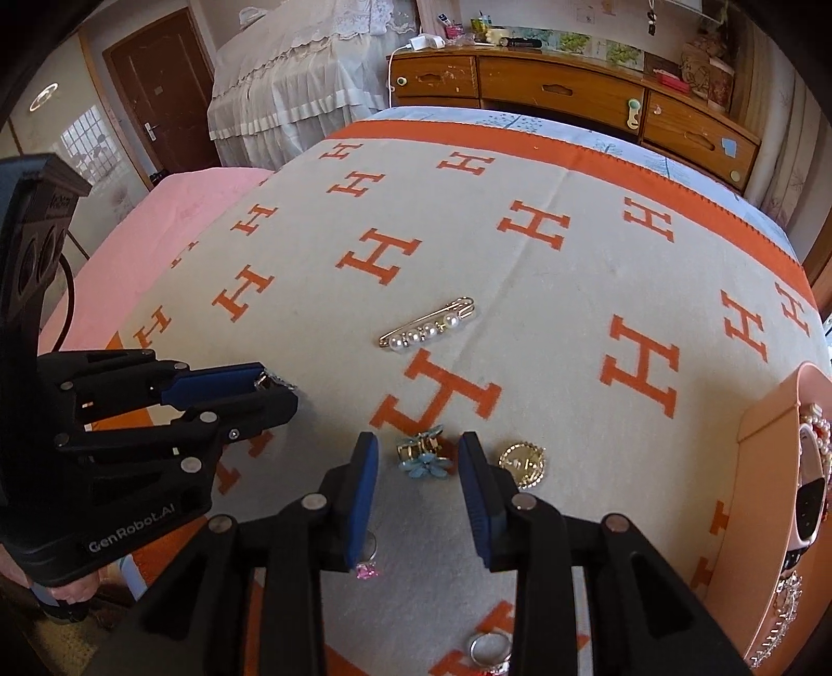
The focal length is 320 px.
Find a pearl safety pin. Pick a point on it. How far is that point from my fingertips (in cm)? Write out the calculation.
Where the fingertips would meet: at (419, 445), depth ≈ 12.9 cm
Pearl safety pin: at (429, 330), depth ≈ 15.9 cm
Forward = object depth - fingertip depth = 15.9 - 12.9 = 3.0 cm
Right of the fingertips ≈ 0.5 cm
Down from the fingertips ≈ -5.0 cm
Distance = √(forward² + right² + down²) = √(3.0² + 0.5² + (-5.0)²) = 5.9 cm
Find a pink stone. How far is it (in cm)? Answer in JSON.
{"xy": [367, 569], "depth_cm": 10.7}
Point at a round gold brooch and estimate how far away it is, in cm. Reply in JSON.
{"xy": [523, 464], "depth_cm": 11.9}
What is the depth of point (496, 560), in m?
0.067
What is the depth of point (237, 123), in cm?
121.3
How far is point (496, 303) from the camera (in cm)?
16.6
